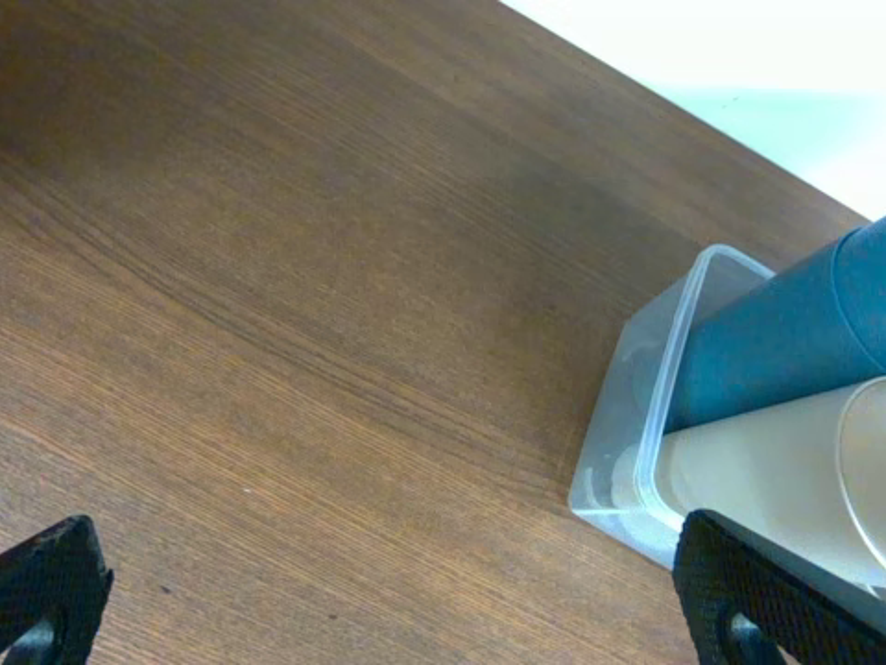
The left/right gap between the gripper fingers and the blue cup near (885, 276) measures 21 centimetres right.
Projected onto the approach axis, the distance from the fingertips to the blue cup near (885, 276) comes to 17 centimetres.
